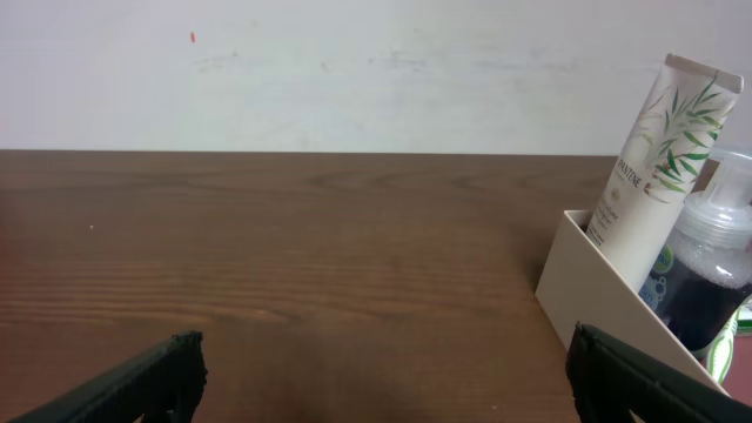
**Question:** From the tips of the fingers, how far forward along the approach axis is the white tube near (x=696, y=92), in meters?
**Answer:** The white tube near (x=696, y=92) lies ahead of the gripper tips, along the gripper axis, by 0.147 m.

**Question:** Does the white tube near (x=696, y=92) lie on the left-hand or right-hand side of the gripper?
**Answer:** From the hand's current position, the white tube near (x=696, y=92) is to the right.

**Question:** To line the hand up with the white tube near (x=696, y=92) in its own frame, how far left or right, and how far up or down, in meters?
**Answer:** To center the white tube near (x=696, y=92) on the tool axis, the gripper moves 0.176 m to the right and 0.040 m up.

